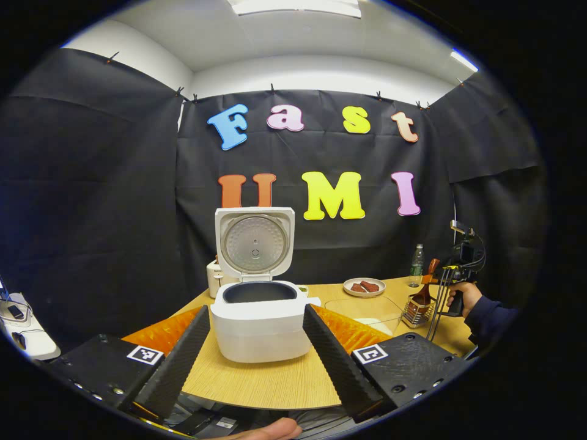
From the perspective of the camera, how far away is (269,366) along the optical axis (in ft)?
1.003

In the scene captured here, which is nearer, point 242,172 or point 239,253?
point 239,253

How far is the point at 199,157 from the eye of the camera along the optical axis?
3.073 feet

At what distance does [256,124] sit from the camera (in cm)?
98.6

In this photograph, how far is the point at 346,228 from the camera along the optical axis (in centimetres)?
98.0

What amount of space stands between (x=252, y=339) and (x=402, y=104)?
1565mm

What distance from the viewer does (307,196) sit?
3.238 feet

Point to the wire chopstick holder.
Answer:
(414, 312)

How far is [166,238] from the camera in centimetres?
80.9

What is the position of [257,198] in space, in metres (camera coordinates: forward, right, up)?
(0.981, -0.181, 0.127)

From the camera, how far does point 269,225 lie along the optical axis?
20.81 inches

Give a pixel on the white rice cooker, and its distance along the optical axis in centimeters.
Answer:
[257, 330], 28.7 centimeters

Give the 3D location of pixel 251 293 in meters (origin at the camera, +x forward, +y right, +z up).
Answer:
(0.523, -0.116, -0.242)

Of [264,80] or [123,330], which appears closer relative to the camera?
[123,330]

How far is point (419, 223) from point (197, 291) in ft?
4.337

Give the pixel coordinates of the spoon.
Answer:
(426, 282)

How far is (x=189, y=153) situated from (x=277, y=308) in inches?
39.76

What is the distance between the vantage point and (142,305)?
609mm

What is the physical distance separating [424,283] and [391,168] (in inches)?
27.57

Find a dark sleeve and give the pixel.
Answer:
(474, 305)

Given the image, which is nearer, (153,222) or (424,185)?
(153,222)
